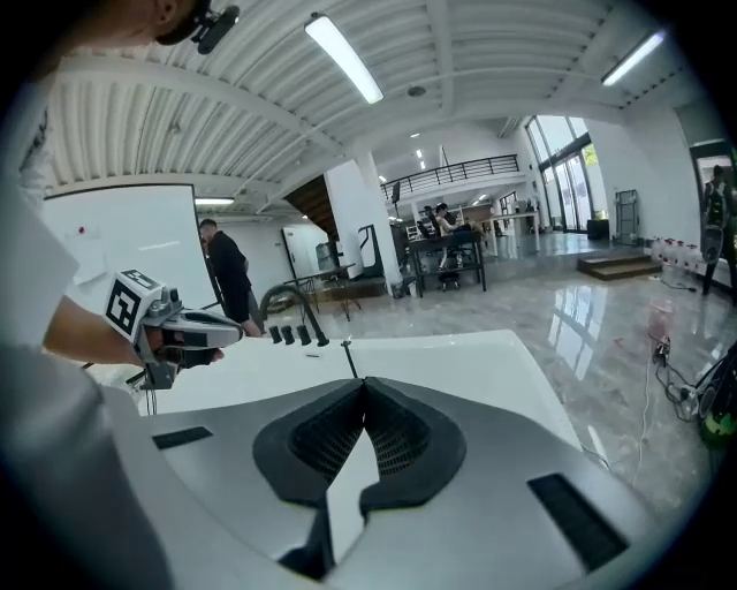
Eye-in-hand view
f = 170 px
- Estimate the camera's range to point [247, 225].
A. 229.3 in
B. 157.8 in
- B. 157.8 in
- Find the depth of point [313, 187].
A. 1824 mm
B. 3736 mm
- B. 3736 mm
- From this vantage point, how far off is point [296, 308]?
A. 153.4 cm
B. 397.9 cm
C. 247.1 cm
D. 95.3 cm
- B. 397.9 cm
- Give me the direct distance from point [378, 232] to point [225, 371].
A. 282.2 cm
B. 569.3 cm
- A. 282.2 cm
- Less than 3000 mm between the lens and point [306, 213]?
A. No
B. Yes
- A. No
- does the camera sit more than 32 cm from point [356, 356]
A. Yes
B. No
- A. Yes
